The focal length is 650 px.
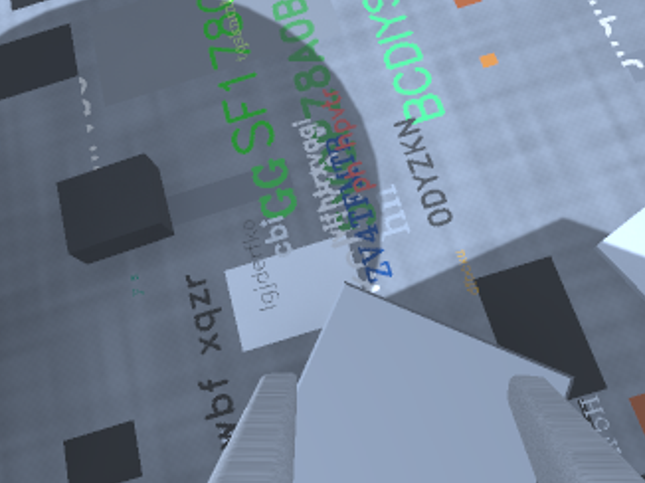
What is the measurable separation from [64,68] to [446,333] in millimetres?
168

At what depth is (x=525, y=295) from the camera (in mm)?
188

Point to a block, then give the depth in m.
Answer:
(113, 208), 0.199 m

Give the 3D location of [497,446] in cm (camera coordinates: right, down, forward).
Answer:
(3.7, 4.4, 14.3)

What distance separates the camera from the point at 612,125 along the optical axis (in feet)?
0.655

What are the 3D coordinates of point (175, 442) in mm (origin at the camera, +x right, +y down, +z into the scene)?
(-42, 57, 189)

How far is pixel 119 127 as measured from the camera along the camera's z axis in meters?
0.222

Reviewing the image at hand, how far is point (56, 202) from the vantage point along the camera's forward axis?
216mm

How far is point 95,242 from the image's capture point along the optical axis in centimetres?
19.6

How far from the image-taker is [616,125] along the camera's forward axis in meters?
0.200

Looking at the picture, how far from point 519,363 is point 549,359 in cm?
4.0

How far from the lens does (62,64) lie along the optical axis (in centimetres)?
23.3

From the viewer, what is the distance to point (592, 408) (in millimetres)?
177
